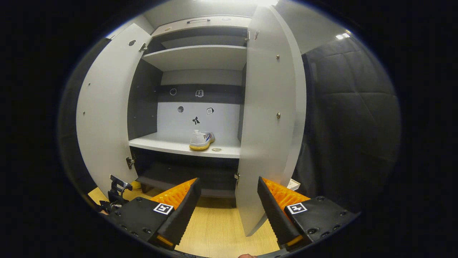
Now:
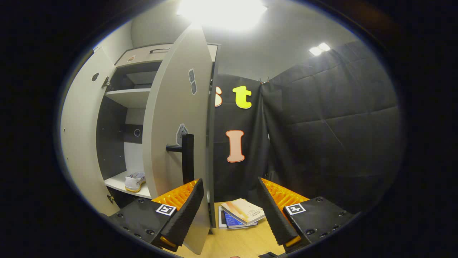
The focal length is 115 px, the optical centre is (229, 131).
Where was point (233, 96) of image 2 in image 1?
hidden
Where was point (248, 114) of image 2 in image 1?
hidden
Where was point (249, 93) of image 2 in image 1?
hidden
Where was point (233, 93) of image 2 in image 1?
hidden
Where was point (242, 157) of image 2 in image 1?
hidden
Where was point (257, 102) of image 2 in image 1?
hidden
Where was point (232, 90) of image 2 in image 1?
hidden
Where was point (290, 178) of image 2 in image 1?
[321, 151]
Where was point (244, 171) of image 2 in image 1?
hidden
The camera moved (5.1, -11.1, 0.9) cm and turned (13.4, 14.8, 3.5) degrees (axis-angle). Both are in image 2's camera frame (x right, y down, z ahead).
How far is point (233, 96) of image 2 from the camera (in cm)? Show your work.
Match in image 1: hidden, so can't triangulate
Estimated depth ≈ 103.6 cm
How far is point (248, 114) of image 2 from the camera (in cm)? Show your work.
Match in image 1: hidden, so can't triangulate
Estimated depth ≈ 105.8 cm
